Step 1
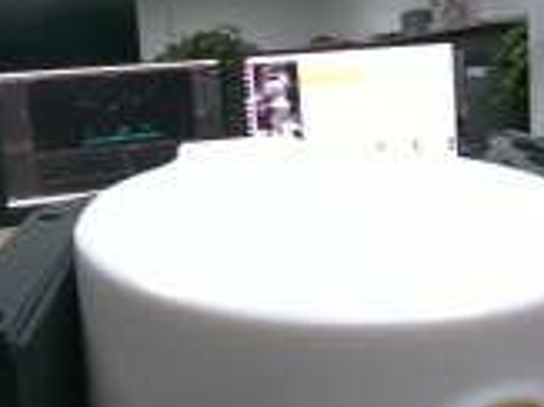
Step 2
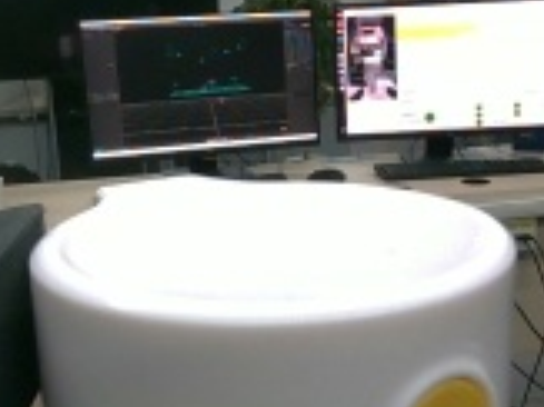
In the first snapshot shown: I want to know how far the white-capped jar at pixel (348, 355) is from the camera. About 0.06 m.
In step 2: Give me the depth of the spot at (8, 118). About 3.50 m.
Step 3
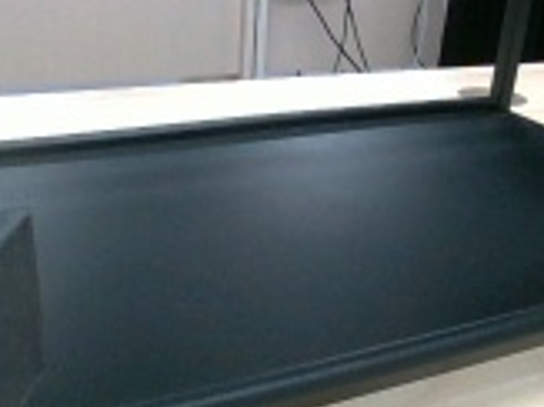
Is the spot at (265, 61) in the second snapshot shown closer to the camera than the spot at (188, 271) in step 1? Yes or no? No.
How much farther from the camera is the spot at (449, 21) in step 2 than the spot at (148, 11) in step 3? 0.31 m.
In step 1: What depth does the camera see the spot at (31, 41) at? About 3.23 m.
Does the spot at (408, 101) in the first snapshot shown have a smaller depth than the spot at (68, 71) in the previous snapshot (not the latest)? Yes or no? Yes.
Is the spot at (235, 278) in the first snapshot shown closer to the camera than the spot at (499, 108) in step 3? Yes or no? Yes.
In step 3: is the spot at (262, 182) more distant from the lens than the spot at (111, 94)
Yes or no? No.
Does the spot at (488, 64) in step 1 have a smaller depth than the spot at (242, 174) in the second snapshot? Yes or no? No.
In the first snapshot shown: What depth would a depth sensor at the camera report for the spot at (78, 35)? About 3.32 m.
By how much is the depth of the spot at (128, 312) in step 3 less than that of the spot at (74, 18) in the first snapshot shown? 3.11 m.
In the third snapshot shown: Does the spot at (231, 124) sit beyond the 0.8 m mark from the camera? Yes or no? No.
